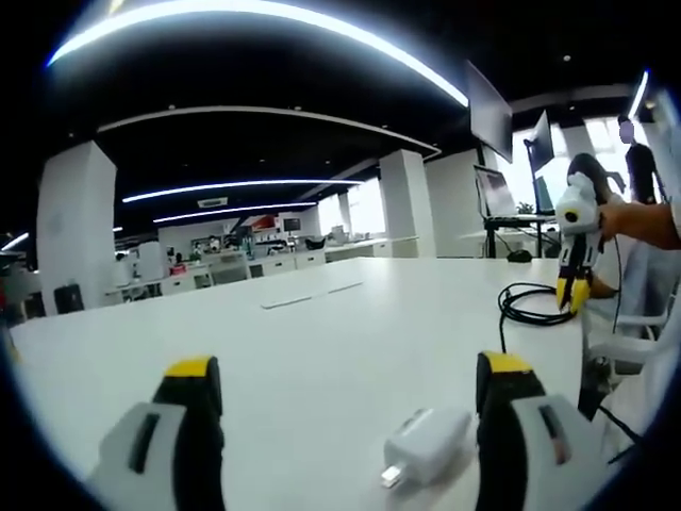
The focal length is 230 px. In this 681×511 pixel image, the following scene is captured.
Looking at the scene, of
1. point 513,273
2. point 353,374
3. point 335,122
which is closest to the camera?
point 353,374

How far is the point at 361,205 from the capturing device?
243.44 inches

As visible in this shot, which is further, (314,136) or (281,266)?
(314,136)

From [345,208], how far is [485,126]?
5.54 m

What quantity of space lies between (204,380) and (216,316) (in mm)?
500

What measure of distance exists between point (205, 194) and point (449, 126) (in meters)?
5.90

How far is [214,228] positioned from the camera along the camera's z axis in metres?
6.14

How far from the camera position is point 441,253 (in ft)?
16.70

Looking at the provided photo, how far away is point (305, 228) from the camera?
6.39 m

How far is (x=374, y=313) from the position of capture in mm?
406

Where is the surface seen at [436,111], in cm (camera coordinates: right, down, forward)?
(155.5, -245.5, 303.3)

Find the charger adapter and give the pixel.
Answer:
[428, 445]

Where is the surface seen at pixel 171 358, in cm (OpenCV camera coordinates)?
(-28.3, 16.8, 25.2)

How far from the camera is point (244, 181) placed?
183.04 inches

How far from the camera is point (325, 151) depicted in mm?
4327

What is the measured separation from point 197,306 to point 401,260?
2.919 feet

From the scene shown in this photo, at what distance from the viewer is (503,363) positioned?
0.241 ft

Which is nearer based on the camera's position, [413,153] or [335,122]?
[335,122]
